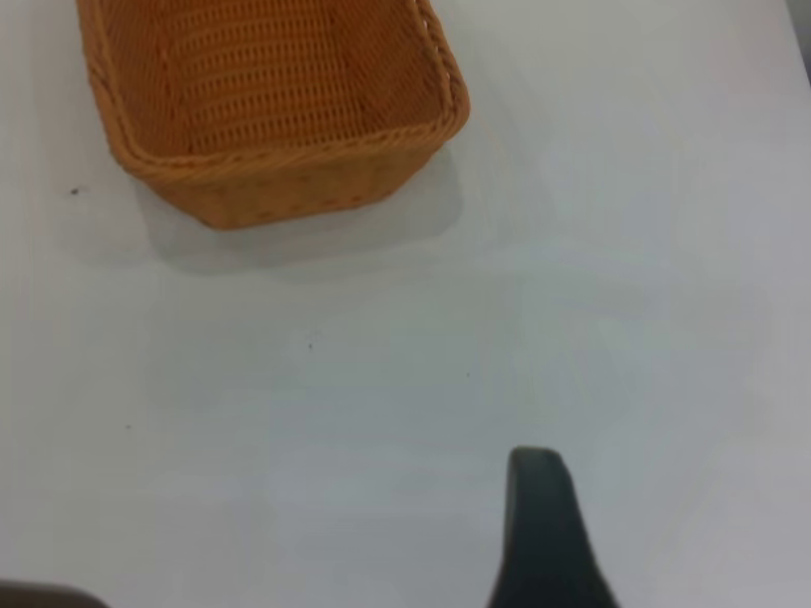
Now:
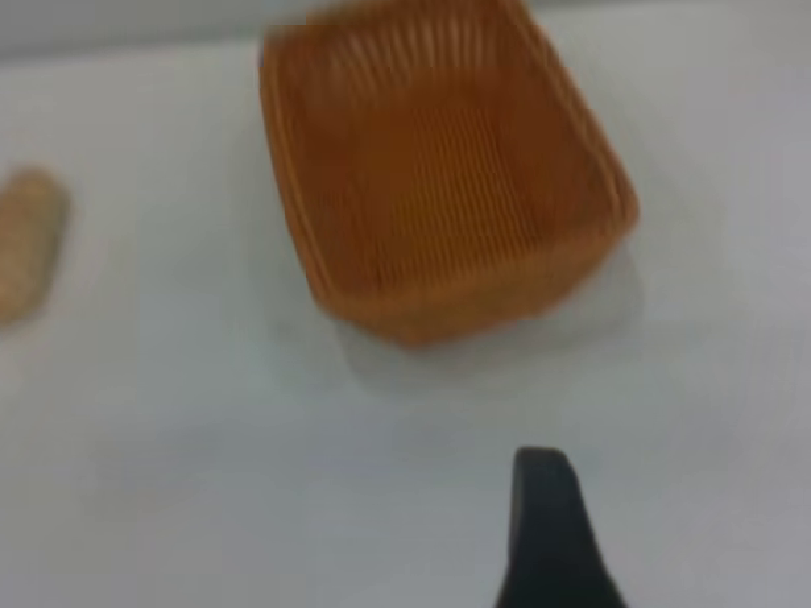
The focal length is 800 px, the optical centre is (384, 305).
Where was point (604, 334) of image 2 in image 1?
[421, 237]
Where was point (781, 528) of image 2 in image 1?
[562, 432]
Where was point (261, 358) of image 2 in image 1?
[46, 224]
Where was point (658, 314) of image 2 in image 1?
[474, 223]
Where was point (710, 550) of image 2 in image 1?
[495, 449]
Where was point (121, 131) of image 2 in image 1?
out of view
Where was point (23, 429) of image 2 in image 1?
out of view
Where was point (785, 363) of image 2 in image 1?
[583, 281]
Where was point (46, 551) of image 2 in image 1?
out of view
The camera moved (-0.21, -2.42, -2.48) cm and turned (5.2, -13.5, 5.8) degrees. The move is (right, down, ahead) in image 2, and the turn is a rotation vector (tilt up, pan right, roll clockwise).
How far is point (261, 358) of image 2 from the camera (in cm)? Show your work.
In image 1: (46, 224)
Lens distortion: small
With the camera's turn undone = (46, 224) rotated by (-5.2, 13.5, -5.8) degrees = (250, 323)
Disparity in y = 323 - 358 = -35 px
Pixels from centre = 323 - 305 = 18 px
Depth = (focal length * move down - pixels from centre * move ahead) / disparity = (800 * (-2.42) - 18 * (-2.48)) / (-35) = (-1936 - (-44.64)) / (-35) = -1891.36 / (-35) = 54.0 cm
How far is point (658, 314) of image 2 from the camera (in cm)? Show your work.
In image 1: (474, 223)
Lens distortion: small
With the camera's turn undone = (474, 223) rotated by (-5.2, 13.5, -5.8) degrees = (667, 275)
Disparity in y = 275 - 314 = -39 px
Pixels from centre = 275 - 305 = -30 px
Depth = (focal length * move down - pixels from centre * move ahead) / disparity = (800 * (-2.42) - (-30) * (-2.48)) / (-39) = (-1936 - 74.4) / (-39) = -2010.4 / (-39) = 51.5 cm
